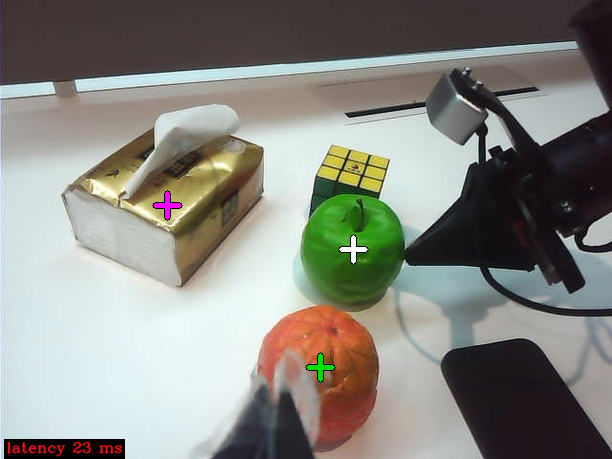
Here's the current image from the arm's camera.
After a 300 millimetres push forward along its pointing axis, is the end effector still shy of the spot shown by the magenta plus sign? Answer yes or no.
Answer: No
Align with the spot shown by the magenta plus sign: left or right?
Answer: Left
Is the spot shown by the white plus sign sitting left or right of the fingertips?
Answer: Right
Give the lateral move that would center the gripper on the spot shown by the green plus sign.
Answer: 12 millimetres to the right
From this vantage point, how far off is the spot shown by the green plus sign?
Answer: 224 millimetres
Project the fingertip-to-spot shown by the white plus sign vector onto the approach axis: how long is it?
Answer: 189 millimetres
